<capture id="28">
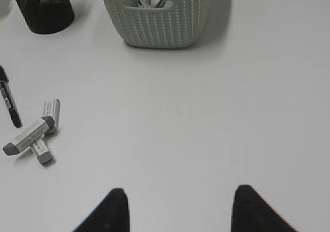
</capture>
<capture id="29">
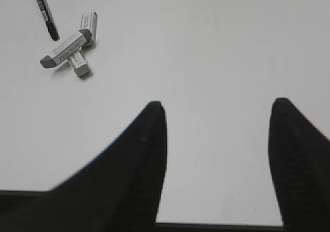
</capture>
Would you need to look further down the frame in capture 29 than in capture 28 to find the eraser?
no

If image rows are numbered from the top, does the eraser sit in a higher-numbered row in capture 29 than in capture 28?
no

